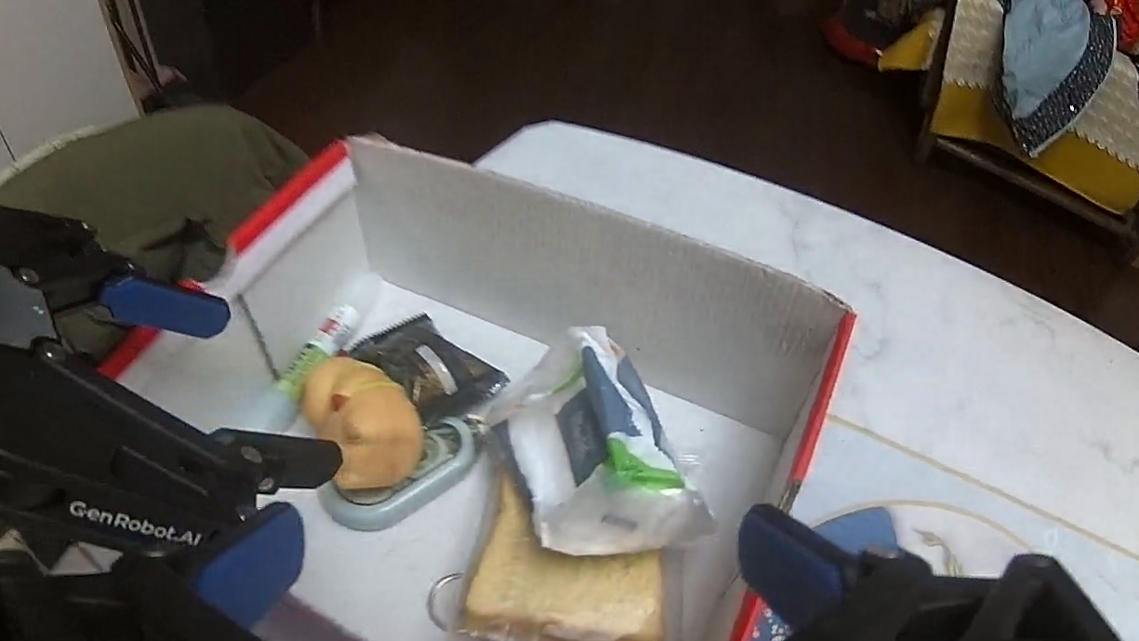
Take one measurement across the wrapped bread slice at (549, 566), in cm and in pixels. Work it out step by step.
Physical span ≈ 7.8 cm
Opposite edges: (482, 551), (664, 593)
Span in the image = √((664 - 482)² + (593 - 551)²) = 187 px
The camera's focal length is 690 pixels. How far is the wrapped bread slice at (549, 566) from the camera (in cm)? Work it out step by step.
Depth = focal length × physical span / span in the image = 690 × 7.8 / 187 = 28.8 cm
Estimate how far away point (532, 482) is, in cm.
29.2
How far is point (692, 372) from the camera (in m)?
0.357
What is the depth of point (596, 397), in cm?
28.0
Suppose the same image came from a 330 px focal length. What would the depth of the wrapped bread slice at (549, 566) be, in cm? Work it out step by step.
Depth = focal length × physical span / span in the image = 330 × 7.8 / 187 = 13.8 cm
